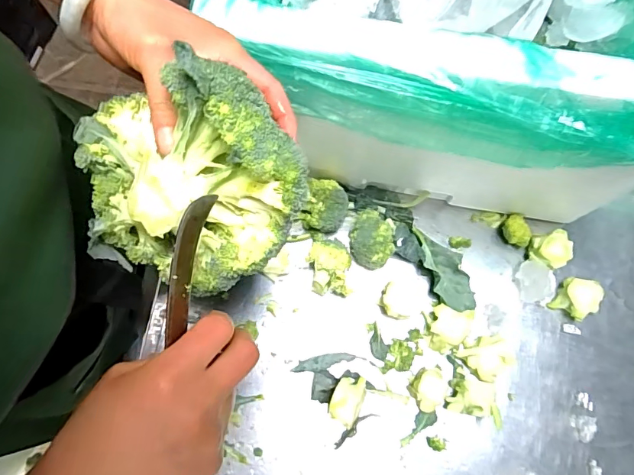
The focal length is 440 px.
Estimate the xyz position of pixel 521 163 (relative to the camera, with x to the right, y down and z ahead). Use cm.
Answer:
(16.7, -6.0, 36.2)

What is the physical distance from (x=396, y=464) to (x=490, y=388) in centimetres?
12.8

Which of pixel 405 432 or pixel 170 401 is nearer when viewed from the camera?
pixel 170 401

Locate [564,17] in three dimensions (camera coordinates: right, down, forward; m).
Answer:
(0.252, -0.224, 0.449)

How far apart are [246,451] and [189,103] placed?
0.381 m

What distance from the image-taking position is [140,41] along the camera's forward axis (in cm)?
26.6

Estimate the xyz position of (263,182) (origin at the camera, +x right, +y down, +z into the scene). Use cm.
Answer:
(-3.3, -3.4, 27.0)

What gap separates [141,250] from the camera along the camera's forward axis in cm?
30.0

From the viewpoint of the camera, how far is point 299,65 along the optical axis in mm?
320

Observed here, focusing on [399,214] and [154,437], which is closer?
[154,437]

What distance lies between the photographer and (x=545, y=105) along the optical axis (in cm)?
31.1

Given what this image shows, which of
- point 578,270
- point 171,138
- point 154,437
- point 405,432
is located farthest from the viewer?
point 578,270

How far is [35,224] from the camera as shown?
9.45 inches

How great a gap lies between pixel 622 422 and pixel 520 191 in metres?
0.273

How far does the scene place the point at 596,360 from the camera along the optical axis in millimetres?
496

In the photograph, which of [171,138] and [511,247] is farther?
[511,247]

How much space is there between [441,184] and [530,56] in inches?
8.32

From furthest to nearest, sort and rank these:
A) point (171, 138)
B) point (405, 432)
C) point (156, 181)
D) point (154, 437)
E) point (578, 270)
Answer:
point (578, 270) → point (405, 432) → point (171, 138) → point (156, 181) → point (154, 437)

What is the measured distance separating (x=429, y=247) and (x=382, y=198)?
0.083 meters

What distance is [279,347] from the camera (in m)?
0.504

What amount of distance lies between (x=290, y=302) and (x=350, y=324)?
75mm

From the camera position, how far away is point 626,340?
1.645 feet

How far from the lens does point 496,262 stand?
1.746 feet
